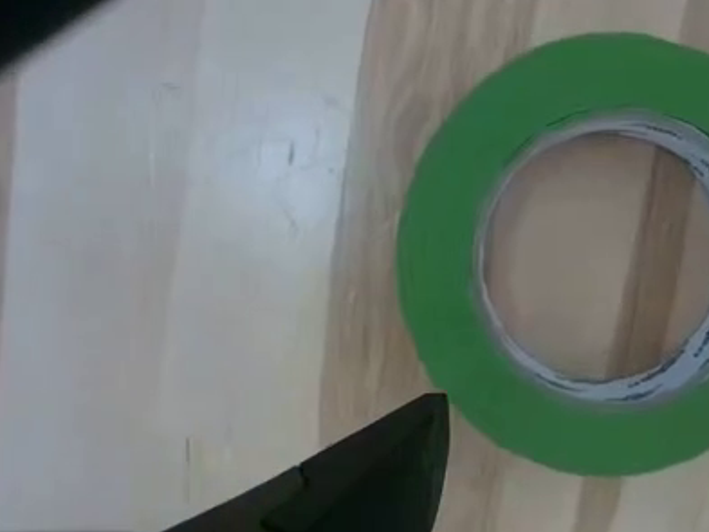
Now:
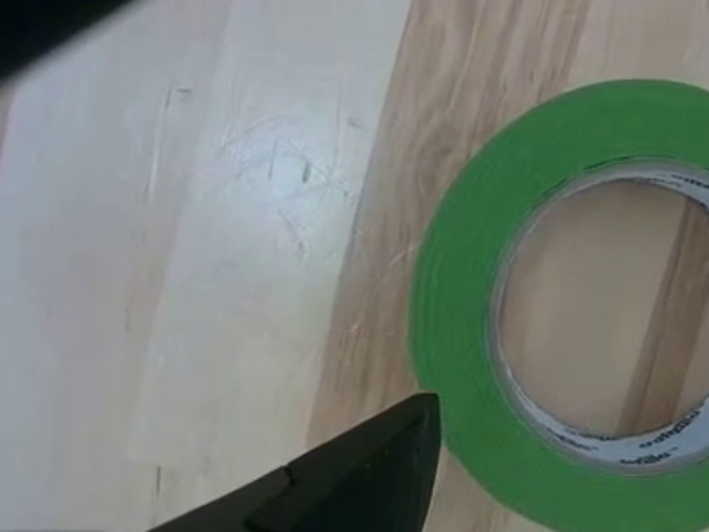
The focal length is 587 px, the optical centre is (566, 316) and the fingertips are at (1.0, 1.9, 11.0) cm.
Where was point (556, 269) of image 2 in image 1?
[534, 223]
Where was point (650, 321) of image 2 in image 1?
[629, 267]
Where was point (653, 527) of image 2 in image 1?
[649, 459]
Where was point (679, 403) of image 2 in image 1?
[664, 343]
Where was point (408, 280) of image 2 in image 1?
[395, 246]
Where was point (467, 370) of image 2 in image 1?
[459, 328]
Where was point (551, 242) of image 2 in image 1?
[526, 198]
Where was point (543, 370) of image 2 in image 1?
[532, 317]
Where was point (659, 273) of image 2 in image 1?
[635, 219]
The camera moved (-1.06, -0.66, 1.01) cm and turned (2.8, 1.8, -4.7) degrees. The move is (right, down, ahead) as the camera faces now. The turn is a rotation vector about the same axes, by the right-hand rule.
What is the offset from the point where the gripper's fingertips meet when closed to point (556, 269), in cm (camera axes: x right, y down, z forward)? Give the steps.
Match in image 1: (534, 223)
Lens distortion: small
Corrected for the turn = (534, 223) rotated by (-2.8, -1.8, 4.7) degrees = (522, 249)
Disparity in x = 522 - 556 = -34 px
Pixels from centre = 522 - 566 = -44 px
Depth = (focal length * move right - pixels from centre * move ahead) / disparity = (587 * (-1.06) - (-44) * 1.01) / (-34) = (-622.22 - (-44.44)) / (-34) = -577.78 / (-34) = 17.0 cm
Right of the camera = (x - centre x) * depth / focal length = (556 - 566) * 17.0 / 587 = -0.3 cm
Down from the camera = (y - centre y) * depth / focal length = (269 - 316) * 17.0 / 587 = -1.4 cm
From the fingertips = (right, down, depth) - fingertips = (-0.3, -1.4, 17.0) - (1.0, 1.9, 11.0) = (-1.3, -3.3, 6.0) cm
Between the fingers? no
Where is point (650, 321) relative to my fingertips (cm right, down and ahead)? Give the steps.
Match in image 1: (629, 267)
Lens distortion: small
Corrected for the turn = (629, 267) rotated by (-2.8, -1.8, 4.7) degrees = (613, 300)
Disparity in x = 613 - 650 = -37 px
Pixels from centre = 613 - 566 = 47 px
Depth = (focal length * move right - pixels from centre * move ahead) / disparity = (587 * (-1.06) - 47 * 1.01) / (-37) = (-622.22 - 47.47) / (-37) = -669.69 / (-37) = 18.1 cm
Right of the camera = (x - centre x) * depth / focal length = (650 - 566) * 18.1 / 587 = 2.6 cm
Down from the camera = (y - centre y) * depth / focal length = (321 - 316) * 18.1 / 587 = 0.2 cm
From the fingertips = (right, down, depth) - fingertips = (2.6, 0.2, 18.1) - (1.0, 1.9, 11.0) = (1.6, -1.7, 7.1) cm
Between the fingers? no
